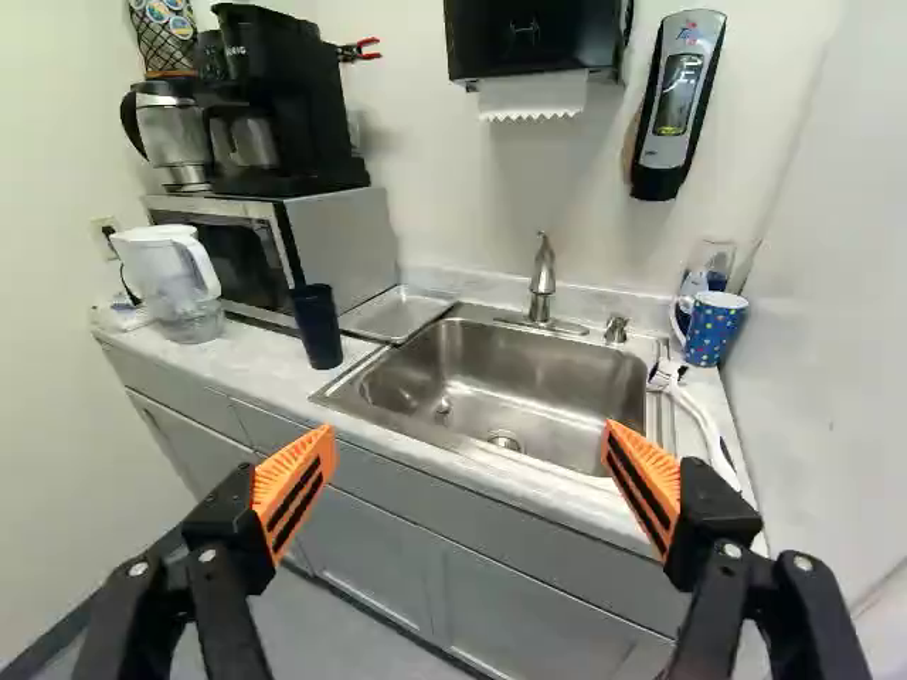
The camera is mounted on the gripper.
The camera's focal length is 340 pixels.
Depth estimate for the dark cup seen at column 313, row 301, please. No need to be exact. 0.63 meters
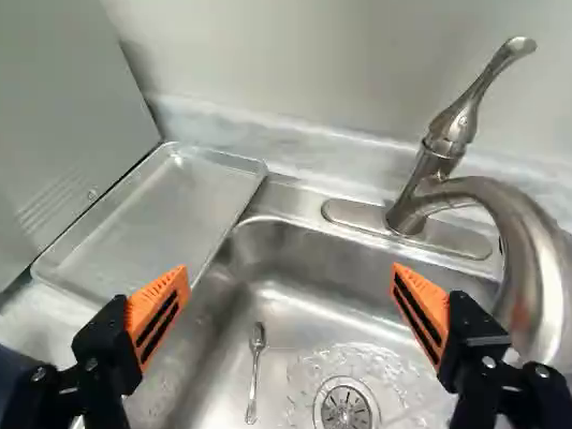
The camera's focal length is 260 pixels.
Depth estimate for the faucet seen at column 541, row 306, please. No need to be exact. 0.15 meters
